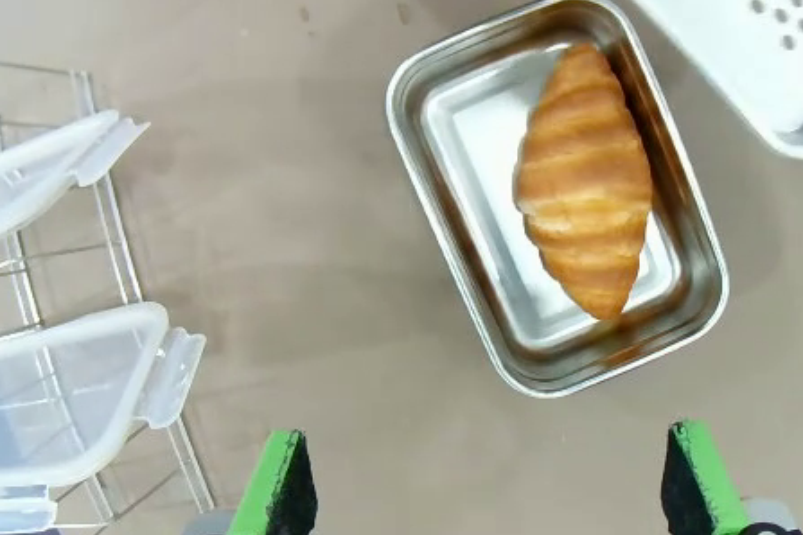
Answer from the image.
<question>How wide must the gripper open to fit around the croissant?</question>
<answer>~6.9 cm.</answer>
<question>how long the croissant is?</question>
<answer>~11.8 cm.</answer>
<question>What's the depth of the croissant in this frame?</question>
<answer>~31.8 cm.</answer>
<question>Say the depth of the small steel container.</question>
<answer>~35.5 cm.</answer>
